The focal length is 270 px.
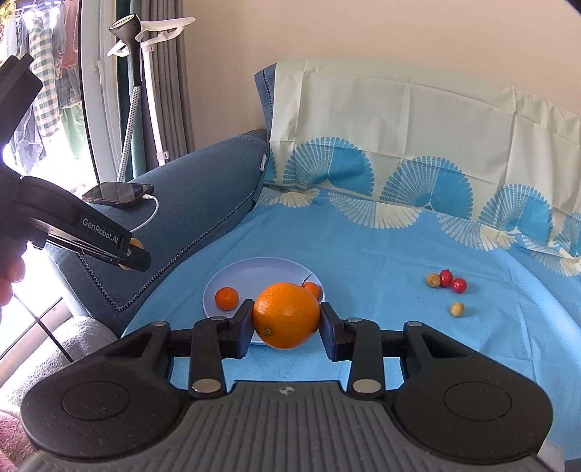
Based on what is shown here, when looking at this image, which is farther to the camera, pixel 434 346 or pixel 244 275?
pixel 244 275

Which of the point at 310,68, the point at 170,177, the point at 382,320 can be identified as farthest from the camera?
the point at 310,68

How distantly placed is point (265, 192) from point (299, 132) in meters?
0.204

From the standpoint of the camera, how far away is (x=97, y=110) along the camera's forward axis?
0.856m

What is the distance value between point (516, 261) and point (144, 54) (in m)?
1.237

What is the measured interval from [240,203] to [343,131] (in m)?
0.346

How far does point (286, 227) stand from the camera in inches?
25.84

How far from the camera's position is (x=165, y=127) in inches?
37.67

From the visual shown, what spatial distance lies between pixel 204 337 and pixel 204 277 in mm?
433

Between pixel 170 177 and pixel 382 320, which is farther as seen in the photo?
pixel 170 177

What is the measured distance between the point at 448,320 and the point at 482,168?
470mm

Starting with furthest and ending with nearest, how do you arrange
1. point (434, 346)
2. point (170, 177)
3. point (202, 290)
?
1. point (170, 177)
2. point (202, 290)
3. point (434, 346)

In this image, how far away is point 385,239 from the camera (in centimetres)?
60.9

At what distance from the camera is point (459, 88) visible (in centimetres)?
53.9

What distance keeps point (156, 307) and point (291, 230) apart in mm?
357

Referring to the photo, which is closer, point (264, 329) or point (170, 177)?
point (264, 329)

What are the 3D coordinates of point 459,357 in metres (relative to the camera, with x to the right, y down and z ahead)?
(0.053, 0.035, 0.067)

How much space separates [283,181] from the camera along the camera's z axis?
0.797 meters

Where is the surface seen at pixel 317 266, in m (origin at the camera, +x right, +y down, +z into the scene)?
(0.059, 0.045, 0.539)

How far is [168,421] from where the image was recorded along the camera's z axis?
43 mm

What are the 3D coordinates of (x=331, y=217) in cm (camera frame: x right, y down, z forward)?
(11.2, -6.8, 69.4)

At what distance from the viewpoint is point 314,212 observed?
28.07 inches

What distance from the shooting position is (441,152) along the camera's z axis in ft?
2.050
